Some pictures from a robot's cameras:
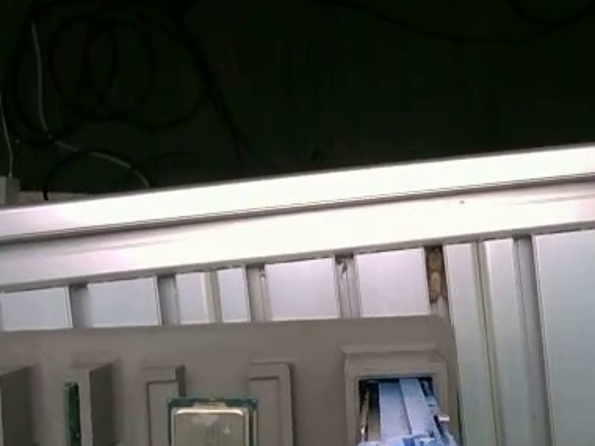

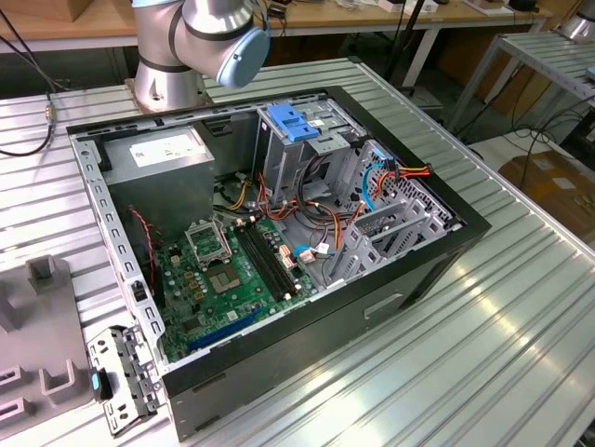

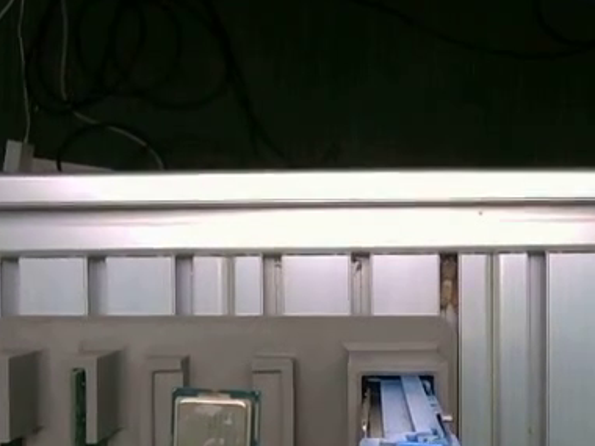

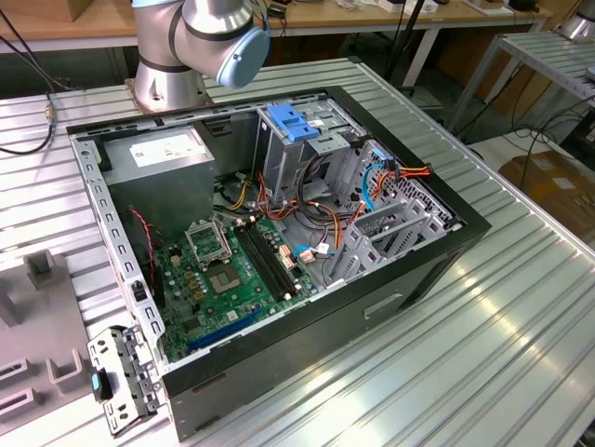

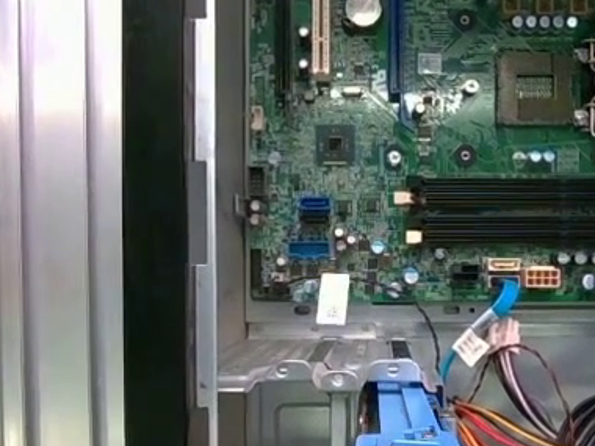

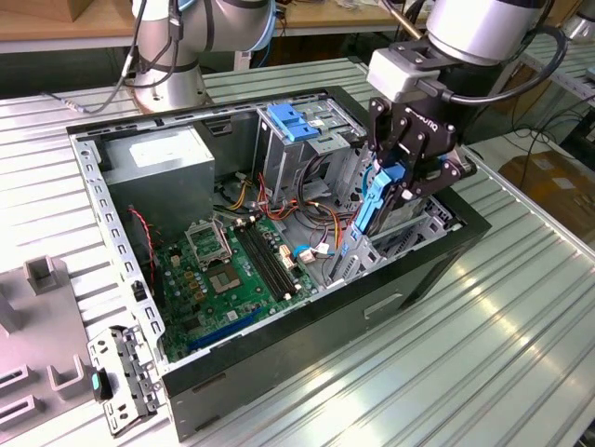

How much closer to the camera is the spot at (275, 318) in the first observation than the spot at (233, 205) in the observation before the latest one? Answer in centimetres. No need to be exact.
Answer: 4 centimeters
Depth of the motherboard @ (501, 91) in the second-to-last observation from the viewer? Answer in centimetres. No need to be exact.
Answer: 33 centimeters
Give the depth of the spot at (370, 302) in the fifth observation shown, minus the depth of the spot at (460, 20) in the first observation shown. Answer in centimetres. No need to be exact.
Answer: -76 centimeters
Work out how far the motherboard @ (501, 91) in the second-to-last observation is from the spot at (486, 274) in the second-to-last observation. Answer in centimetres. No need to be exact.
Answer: 10 centimeters
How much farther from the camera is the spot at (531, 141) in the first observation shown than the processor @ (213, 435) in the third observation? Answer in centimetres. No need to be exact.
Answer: 82 centimeters
